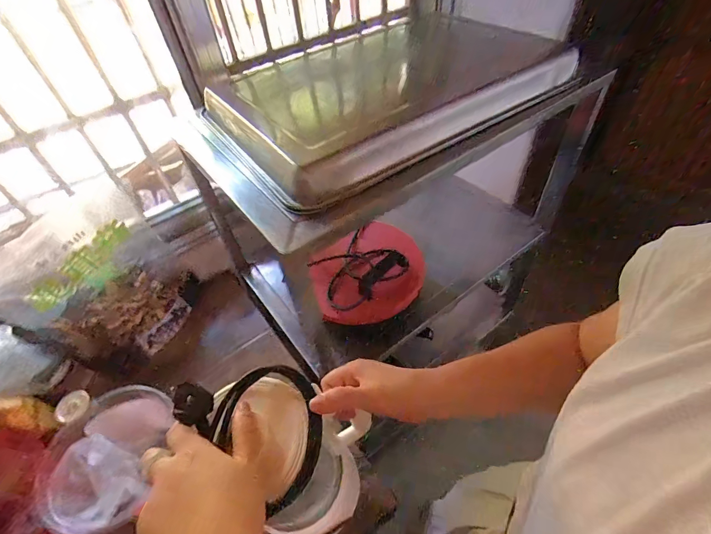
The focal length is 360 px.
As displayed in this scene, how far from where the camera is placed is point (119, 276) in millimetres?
787

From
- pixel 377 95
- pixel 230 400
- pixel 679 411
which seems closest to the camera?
pixel 679 411

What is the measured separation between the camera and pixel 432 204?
30.88 inches

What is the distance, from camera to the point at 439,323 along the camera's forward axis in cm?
83.6

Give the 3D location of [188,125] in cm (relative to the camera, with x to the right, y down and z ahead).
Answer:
(-40.1, -33.9, 86.9)

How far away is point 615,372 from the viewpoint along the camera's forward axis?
0.264m

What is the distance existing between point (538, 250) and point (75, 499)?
3.087 feet

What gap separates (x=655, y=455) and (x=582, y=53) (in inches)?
24.93

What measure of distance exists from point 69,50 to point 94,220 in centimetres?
37.8

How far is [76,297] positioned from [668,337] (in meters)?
0.900

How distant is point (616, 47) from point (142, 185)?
123.0 cm

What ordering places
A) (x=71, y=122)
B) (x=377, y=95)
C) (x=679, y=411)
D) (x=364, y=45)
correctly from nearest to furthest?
1. (x=679, y=411)
2. (x=71, y=122)
3. (x=364, y=45)
4. (x=377, y=95)

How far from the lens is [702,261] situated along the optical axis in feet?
0.770

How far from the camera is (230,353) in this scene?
96.0cm

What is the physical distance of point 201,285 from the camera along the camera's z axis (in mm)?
938

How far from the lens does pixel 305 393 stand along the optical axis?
1.134 ft

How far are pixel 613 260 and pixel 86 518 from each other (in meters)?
1.028

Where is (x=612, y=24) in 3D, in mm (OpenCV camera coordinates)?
(404, -381, 567)

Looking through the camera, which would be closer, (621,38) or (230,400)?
(230,400)

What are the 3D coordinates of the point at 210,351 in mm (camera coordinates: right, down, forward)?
(-379, 221, 943)

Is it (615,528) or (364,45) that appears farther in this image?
(364,45)

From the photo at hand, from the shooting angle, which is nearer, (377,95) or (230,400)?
(230,400)

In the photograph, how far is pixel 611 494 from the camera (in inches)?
8.86
